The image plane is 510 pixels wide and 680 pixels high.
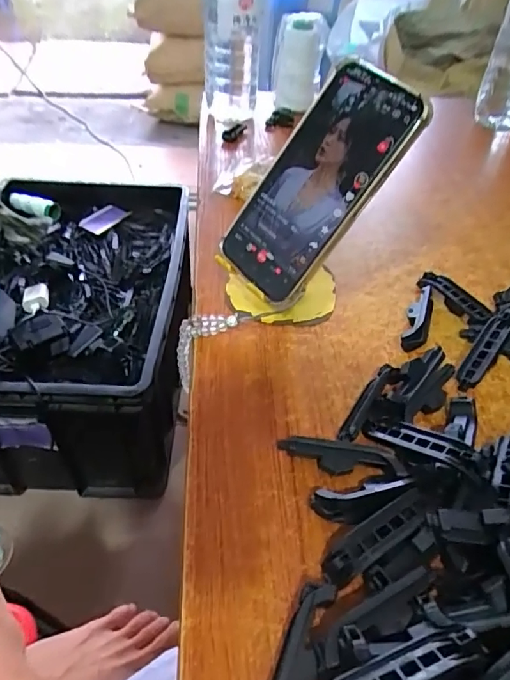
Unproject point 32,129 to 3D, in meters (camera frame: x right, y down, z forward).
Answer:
(-0.898, -0.851, 2.014)

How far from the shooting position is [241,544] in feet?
0.898

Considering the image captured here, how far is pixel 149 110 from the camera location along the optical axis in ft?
6.924

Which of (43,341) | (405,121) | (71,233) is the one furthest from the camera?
(71,233)

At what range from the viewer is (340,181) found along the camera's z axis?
0.342 metres

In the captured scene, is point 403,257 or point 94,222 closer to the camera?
point 403,257

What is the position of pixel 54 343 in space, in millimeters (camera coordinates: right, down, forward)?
(-309, 5, 774)

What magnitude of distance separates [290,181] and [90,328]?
54.0 centimetres

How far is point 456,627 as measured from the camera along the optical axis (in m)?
0.229

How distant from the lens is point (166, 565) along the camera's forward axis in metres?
0.844

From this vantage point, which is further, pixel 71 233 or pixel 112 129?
pixel 112 129

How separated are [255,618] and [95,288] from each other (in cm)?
77.8

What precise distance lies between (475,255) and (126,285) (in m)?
0.662

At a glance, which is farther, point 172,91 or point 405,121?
point 172,91

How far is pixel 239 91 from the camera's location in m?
0.640

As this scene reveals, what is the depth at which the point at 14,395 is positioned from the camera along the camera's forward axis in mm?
710

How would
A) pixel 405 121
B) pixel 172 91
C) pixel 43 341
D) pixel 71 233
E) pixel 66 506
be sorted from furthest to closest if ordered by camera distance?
pixel 172 91 → pixel 71 233 → pixel 66 506 → pixel 43 341 → pixel 405 121

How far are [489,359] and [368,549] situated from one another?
0.178 m

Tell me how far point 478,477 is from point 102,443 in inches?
25.86

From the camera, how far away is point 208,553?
27.0cm

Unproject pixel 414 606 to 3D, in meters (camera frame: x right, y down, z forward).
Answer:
(0.076, 0.127, 0.241)

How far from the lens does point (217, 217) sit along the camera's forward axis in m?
0.500

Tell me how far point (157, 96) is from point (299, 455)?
2.084 meters
